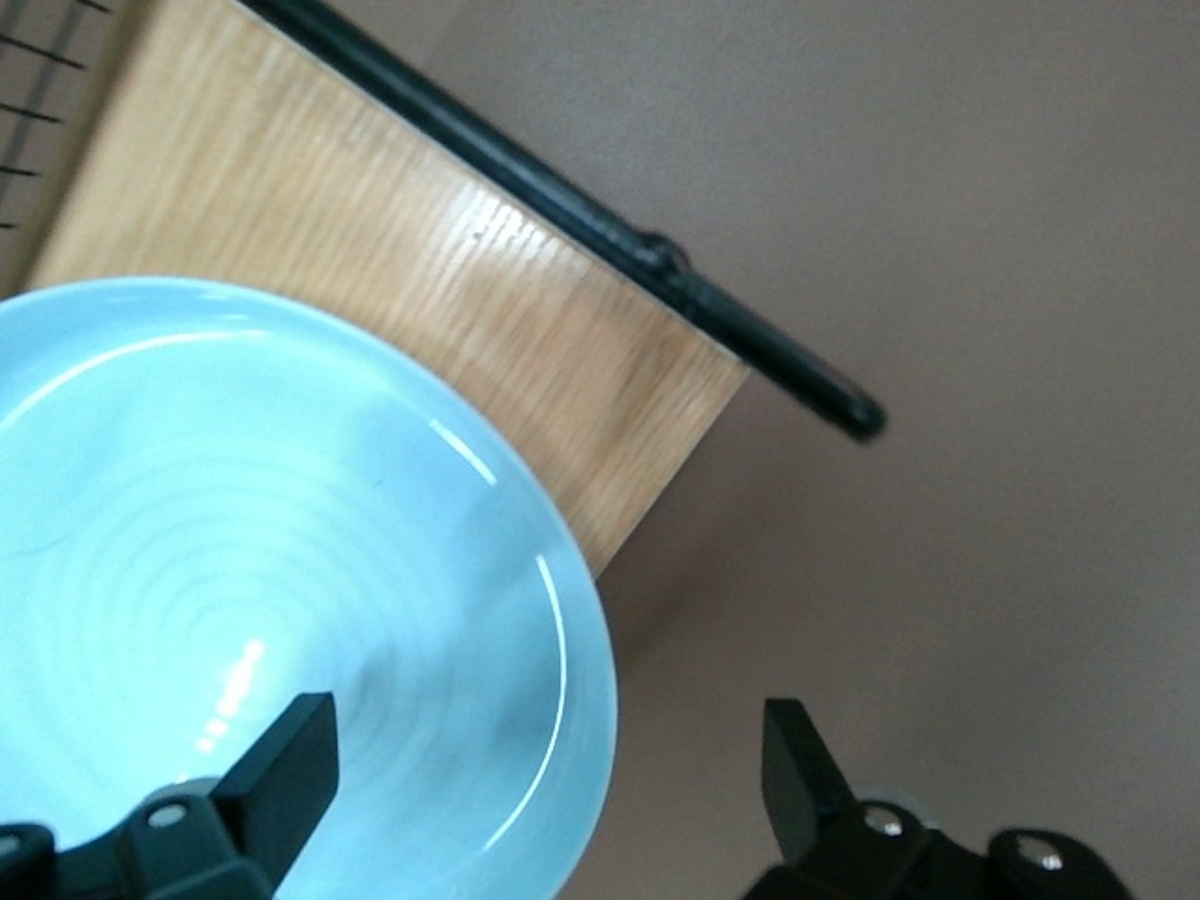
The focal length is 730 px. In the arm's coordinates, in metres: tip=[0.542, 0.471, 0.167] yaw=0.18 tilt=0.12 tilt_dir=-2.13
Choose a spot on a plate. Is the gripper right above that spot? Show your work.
Plate: at (255, 514)
Where the gripper would land: (560, 701)
Offset right in the picture ≈ -0.069 m
Offset up in the picture ≈ 0.045 m
Picture right, in the arm's axes = (cos(yaw), sin(yaw)) = (cos(0.18), sin(0.18)) = (0.984, 0.179)
Picture up, in the arm's axes = (-sin(yaw), cos(yaw)) = (-0.179, 0.984)
Move = offset right × picture right + offset up × picture up = -0.069 × (0.984, 0.179) + 0.045 × (-0.179, 0.984) = (-0.076, 0.032) m
New position = tip + move = (0.542, 0.471) + (-0.076, 0.032) = (0.466, 0.503) m
Length of the move = √((-0.076)² + 0.032²) = 0.082 m
Lined up (within 0.02 m)? 0.082 ≥ 0.02, so no
